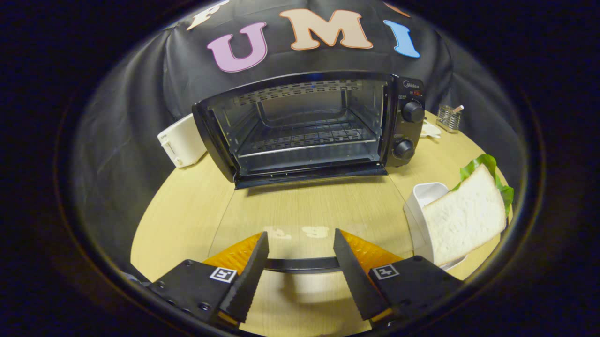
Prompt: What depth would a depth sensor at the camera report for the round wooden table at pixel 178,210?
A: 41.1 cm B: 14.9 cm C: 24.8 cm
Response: C

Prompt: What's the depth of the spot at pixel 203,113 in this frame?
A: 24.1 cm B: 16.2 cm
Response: B

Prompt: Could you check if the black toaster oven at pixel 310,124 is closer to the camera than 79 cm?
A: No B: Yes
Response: B

